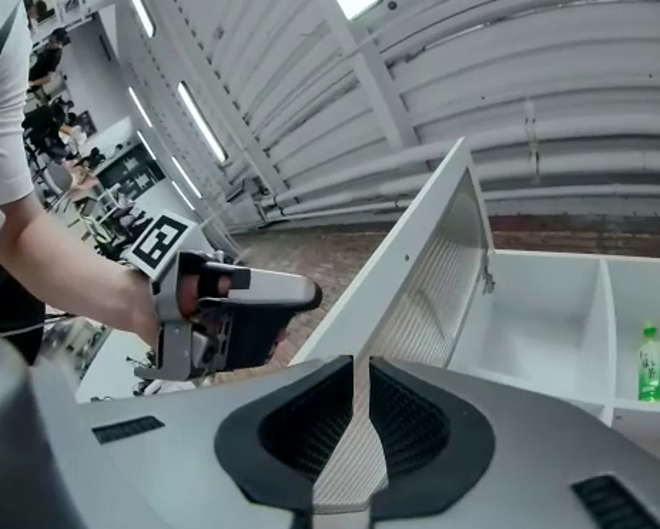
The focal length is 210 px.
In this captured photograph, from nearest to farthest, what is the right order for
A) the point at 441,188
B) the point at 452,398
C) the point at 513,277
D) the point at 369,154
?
the point at 452,398 < the point at 441,188 < the point at 513,277 < the point at 369,154

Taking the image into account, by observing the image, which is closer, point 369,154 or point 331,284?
point 331,284

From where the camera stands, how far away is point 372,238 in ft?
4.848

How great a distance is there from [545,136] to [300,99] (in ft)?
6.227

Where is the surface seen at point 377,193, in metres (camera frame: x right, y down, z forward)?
(0.315, -0.489, 1.394)

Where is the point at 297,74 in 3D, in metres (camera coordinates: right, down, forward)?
(-0.336, -1.604, 1.467)

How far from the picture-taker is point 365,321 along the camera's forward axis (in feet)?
0.617

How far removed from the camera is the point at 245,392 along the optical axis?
75 millimetres

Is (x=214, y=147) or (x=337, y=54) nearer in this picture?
(x=337, y=54)

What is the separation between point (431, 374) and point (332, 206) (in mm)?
1846

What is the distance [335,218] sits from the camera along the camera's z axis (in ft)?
7.174

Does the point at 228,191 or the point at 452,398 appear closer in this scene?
the point at 452,398

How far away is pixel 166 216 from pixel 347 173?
1435 mm

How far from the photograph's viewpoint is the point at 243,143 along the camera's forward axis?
96.08 inches

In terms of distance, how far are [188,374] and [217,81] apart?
3.291m

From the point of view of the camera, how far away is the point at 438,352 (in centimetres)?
28.9

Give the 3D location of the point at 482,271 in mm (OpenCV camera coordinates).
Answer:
(340, 21, 410)

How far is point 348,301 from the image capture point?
0.584ft

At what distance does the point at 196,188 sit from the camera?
5000 mm

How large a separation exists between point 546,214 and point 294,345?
148.4 cm

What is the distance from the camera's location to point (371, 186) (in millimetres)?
1443

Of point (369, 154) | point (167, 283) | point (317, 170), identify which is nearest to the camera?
point (167, 283)

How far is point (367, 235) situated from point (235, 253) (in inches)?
70.75
